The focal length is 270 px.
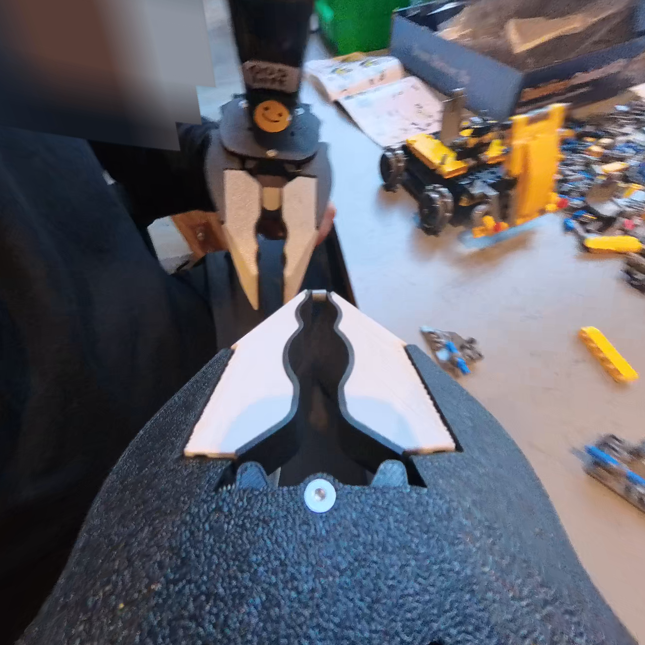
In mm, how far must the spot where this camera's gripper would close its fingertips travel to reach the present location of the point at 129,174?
319

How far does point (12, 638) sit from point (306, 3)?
1.299ft

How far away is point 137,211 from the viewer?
36.1 centimetres

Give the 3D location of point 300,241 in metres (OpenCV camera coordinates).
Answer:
(-0.016, -0.059, 0.198)

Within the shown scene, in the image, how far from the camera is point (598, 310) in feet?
0.663

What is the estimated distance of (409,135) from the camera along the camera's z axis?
14.06 inches

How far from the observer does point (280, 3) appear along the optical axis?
12.8 cm

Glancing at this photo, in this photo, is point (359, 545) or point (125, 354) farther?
point (125, 354)

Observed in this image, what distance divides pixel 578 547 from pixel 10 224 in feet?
1.163

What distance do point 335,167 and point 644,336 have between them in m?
0.327

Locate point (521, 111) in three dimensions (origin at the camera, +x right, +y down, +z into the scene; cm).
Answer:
(24.4, -25.8, 33.1)

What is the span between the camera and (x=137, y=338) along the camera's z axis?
0.205 meters

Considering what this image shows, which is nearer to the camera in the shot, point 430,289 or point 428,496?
point 428,496

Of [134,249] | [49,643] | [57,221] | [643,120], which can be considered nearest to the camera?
[49,643]

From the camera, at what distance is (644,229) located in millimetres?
238

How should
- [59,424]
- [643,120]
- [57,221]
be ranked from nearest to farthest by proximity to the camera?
1. [59,424]
2. [57,221]
3. [643,120]

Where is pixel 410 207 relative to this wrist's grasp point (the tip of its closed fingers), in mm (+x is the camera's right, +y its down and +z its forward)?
(93, -107, 131)

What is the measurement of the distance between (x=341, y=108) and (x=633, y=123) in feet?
1.208

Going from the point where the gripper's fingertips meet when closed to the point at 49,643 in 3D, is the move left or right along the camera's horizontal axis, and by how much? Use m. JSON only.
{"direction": "left", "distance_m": 0.038}

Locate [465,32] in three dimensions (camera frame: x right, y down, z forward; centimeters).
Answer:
(19.5, -39.7, 37.0)

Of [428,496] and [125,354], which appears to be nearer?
[428,496]

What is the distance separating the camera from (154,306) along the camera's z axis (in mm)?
226

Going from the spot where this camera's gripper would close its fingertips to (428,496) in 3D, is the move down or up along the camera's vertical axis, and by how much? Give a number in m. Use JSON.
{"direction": "down", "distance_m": 0.047}

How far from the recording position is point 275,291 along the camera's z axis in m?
0.312

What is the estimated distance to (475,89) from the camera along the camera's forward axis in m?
0.361

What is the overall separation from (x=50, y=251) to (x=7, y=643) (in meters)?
0.244

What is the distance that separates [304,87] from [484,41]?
0.925 feet
